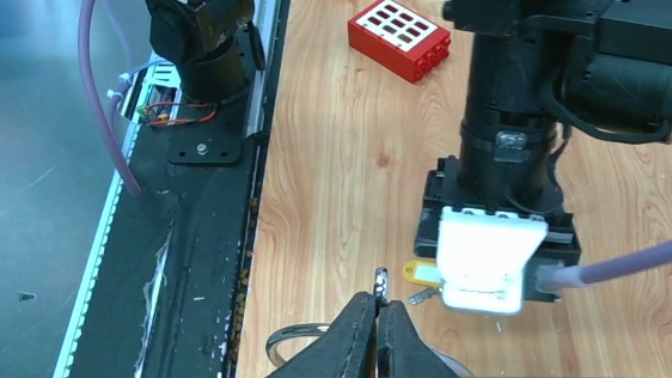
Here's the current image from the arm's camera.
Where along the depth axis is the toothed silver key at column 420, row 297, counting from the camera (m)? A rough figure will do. 0.44 metres
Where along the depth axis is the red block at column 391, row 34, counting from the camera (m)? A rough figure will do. 0.56 metres
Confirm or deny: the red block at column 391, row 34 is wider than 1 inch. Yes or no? yes
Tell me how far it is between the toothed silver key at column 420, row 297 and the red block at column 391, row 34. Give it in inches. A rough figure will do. 12 inches
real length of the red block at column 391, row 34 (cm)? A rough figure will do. 11 centimetres
